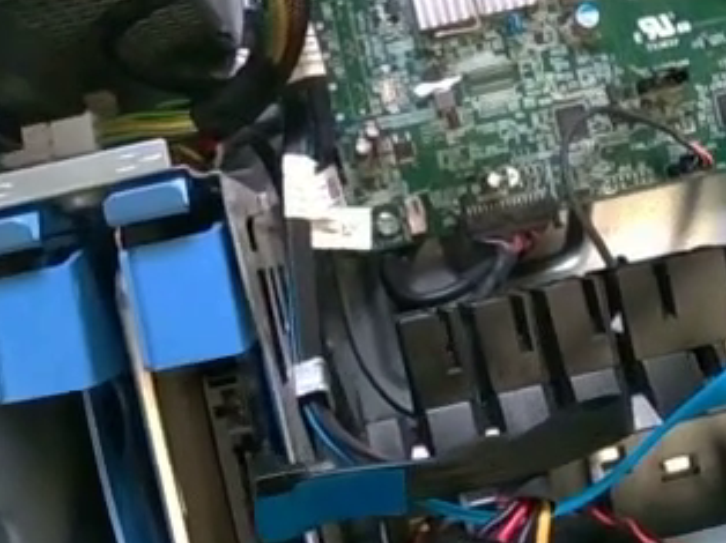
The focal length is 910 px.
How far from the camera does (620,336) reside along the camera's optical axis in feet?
0.838

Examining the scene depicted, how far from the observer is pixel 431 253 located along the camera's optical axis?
0.329 m

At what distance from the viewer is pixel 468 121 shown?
32.5 cm

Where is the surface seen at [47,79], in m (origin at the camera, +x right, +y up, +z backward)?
(-0.092, 0.056, -0.265)

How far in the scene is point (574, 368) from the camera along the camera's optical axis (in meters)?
0.252

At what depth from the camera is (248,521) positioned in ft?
0.639

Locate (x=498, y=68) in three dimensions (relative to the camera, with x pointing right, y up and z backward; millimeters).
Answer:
(48, 73, -325)

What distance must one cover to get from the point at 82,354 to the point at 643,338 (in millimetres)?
150

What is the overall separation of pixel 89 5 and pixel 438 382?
0.465 ft

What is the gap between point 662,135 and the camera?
12.82 inches

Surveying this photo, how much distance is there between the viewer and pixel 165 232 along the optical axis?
0.633 ft

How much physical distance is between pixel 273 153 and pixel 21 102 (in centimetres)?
9.1

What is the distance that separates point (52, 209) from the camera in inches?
7.60

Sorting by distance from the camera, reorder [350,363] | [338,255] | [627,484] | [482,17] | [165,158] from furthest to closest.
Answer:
[350,363], [482,17], [338,255], [627,484], [165,158]

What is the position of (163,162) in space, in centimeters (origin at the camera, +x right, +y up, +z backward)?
(-4.1, 2.3, -18.8)

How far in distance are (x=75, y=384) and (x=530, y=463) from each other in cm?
9.4

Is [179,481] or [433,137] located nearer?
[179,481]

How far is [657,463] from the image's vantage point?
245mm

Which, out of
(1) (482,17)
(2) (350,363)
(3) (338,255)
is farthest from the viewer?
(2) (350,363)

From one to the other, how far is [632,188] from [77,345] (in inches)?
8.37

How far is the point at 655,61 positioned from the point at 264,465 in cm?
21.6

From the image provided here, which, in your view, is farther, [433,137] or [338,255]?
[433,137]
